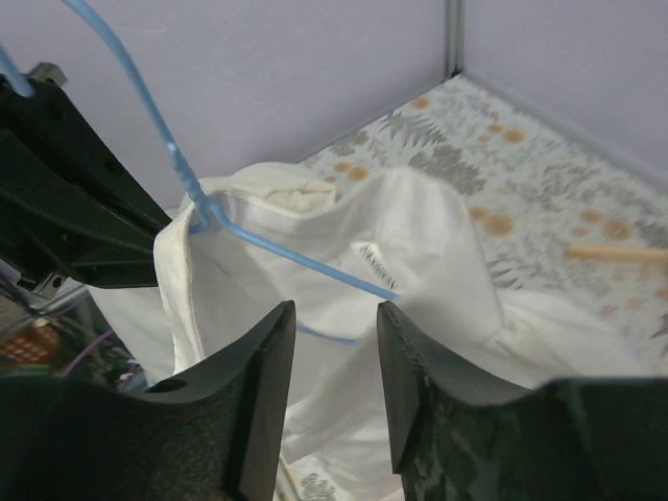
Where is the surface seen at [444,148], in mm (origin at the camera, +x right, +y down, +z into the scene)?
(207, -207, 792)

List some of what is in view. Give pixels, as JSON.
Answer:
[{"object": "neck tag", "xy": [378, 267]}, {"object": "collar", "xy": [346, 224]}]

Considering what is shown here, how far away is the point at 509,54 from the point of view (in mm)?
800

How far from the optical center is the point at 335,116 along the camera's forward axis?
884 millimetres

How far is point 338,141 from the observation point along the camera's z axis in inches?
34.03

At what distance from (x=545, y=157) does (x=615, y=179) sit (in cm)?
11.7

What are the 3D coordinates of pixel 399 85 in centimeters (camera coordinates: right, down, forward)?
(13.8, -38.2, 91.5)

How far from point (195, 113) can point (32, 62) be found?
236mm

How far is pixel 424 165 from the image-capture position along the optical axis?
30.54 inches

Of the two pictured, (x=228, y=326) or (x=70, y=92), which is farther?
(x=70, y=92)

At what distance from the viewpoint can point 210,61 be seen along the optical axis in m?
0.68

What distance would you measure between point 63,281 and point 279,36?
625mm

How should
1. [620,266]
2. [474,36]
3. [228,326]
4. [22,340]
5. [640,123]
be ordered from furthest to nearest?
1. [474,36]
2. [22,340]
3. [640,123]
4. [620,266]
5. [228,326]

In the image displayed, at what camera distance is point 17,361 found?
729mm

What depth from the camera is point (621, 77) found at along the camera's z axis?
636 mm

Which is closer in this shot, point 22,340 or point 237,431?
point 237,431

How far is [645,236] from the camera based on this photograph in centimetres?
60.6
